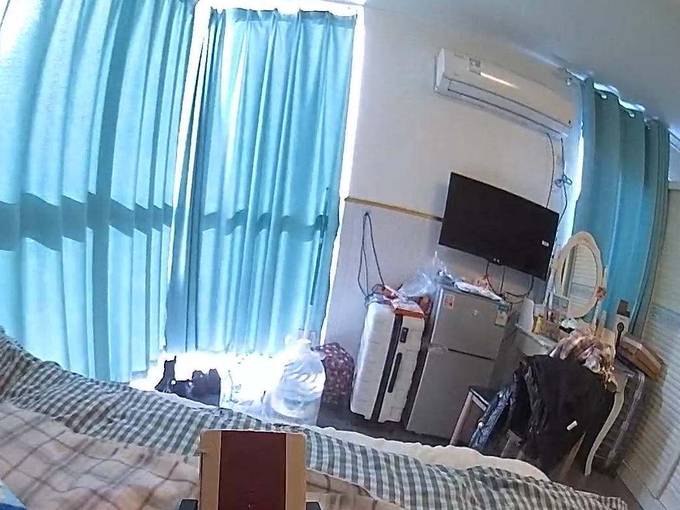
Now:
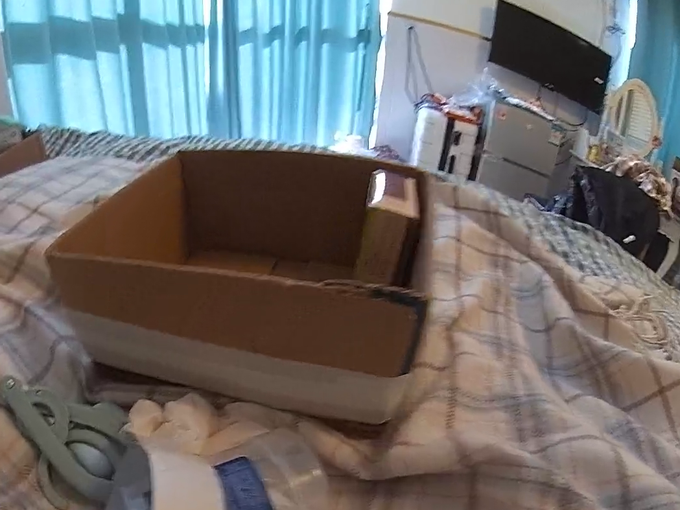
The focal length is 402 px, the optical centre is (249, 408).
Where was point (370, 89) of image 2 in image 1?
[324, 281]
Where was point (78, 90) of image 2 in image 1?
[41, 280]
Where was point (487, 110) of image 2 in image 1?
[435, 299]
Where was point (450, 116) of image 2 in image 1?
[398, 313]
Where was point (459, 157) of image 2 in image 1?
[405, 354]
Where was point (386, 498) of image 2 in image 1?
out of view
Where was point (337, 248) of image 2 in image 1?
out of view
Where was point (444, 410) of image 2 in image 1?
out of view
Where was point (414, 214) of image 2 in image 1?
out of view
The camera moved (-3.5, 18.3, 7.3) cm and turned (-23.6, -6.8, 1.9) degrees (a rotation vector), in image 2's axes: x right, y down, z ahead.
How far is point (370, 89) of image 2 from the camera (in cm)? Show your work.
Match in image 1: (324, 281)
Lens distortion: too large to triangulate
Estimated depth: about 164.0 cm
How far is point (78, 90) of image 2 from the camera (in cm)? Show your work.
Match in image 1: (41, 280)
Lens distortion: too large to triangulate
Estimated depth: about 90.1 cm
